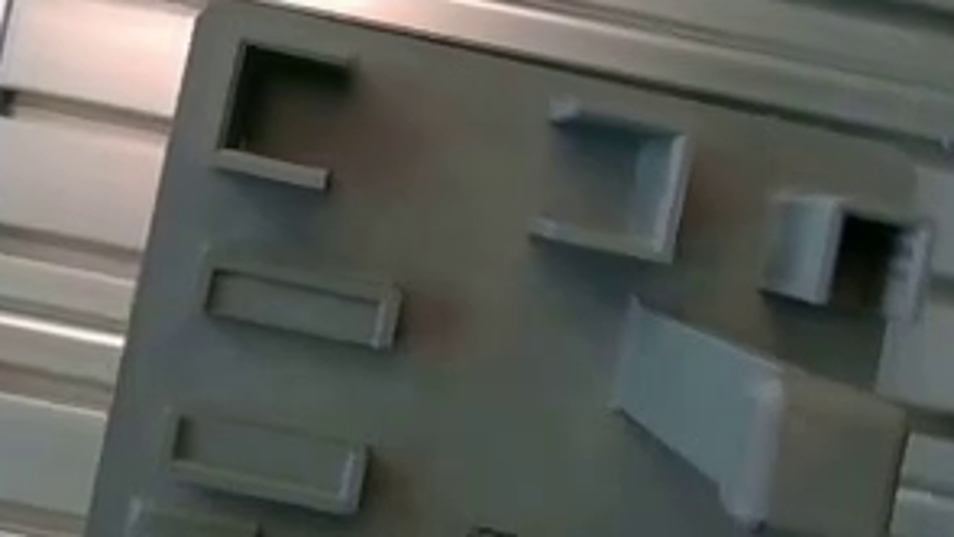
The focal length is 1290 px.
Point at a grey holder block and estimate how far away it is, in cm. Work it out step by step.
Pixel: (797, 451)
Edge pixels: (725, 504), (778, 365)
Size in pixels = √((778 - 725)² + (504 - 365)²) = 149 px
True size ≈ 2.9 cm
Distance = focal length · true size / size in pixels = 1290 · 2.9 / 149 = 25.1 cm
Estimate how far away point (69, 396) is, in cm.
37.9
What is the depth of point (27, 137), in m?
0.38
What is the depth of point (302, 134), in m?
0.38
